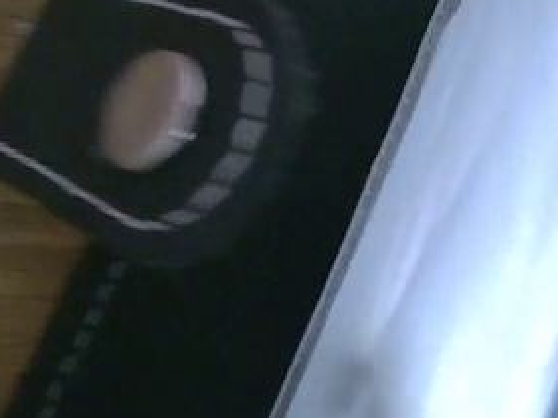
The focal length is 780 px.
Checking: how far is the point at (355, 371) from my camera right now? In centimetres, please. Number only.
10
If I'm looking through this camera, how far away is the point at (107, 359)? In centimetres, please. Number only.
9
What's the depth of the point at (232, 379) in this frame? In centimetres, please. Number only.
10
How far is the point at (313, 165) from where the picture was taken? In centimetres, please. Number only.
10
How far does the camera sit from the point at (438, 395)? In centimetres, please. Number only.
11
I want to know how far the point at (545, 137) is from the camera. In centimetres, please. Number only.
11
